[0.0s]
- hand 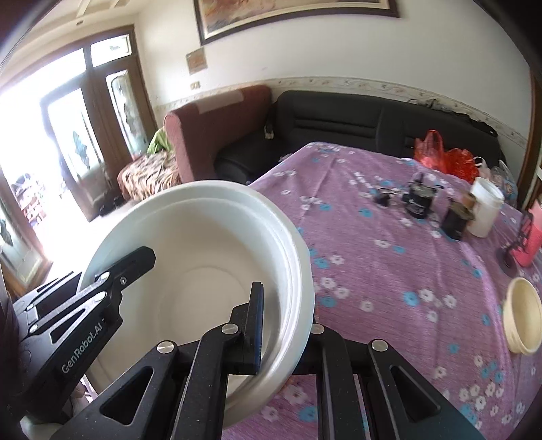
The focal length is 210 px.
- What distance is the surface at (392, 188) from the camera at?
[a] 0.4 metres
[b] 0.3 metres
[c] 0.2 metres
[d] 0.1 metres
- [a]
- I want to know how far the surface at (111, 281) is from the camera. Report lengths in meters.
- 0.1 metres.
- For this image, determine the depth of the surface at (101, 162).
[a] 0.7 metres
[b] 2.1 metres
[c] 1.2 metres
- [b]
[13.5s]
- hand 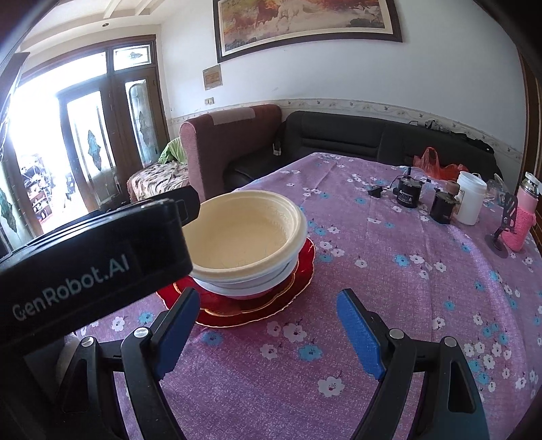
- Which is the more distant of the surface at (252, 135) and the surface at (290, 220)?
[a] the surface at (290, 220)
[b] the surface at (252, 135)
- [b]
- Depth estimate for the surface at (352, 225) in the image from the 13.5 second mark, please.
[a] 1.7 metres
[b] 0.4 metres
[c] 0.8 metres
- [b]
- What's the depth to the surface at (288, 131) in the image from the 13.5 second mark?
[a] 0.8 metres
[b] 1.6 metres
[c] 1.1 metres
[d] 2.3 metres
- [b]
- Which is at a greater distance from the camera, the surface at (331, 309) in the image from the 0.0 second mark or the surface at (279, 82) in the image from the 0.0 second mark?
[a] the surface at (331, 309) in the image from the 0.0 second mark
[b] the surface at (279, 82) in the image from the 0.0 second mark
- [b]
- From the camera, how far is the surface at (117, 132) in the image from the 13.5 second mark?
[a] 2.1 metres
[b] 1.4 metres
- [a]
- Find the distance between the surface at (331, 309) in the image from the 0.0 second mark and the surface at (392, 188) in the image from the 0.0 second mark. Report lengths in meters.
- 0.4 metres.
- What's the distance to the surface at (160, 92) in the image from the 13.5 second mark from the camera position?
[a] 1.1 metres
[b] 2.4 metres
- [b]
